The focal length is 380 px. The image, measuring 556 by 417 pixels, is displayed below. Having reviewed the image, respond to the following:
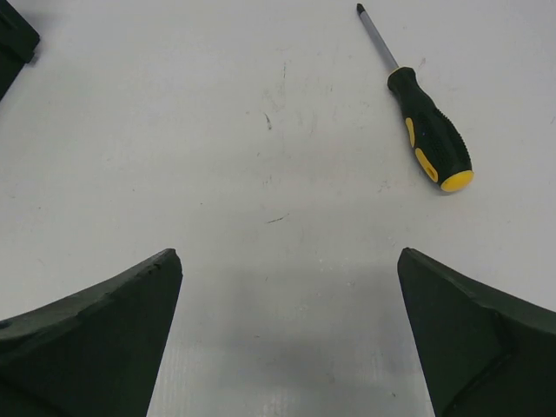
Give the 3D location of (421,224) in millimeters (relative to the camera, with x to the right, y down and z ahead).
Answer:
(81, 9, 207)

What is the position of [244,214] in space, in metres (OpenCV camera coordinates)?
(-0.020, 0.003, 0.226)

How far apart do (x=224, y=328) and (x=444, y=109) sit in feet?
0.61

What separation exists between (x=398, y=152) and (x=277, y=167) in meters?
0.07

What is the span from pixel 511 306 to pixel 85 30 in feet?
1.14

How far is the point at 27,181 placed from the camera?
0.858ft

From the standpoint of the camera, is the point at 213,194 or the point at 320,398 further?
the point at 213,194

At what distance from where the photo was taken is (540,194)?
20.2 cm

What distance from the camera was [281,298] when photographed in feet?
0.67

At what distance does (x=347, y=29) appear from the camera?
26.6 centimetres

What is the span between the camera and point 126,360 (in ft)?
0.33

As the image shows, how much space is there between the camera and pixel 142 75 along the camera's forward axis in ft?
0.92

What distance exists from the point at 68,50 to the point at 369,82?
0.779 ft

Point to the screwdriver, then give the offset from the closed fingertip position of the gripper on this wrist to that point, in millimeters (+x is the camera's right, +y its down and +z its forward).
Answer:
[430, 142], offset (78, -55, 52)

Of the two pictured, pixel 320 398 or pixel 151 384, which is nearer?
pixel 151 384

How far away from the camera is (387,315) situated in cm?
19.2

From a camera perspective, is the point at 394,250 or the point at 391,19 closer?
the point at 394,250

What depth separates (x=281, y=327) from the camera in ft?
0.65
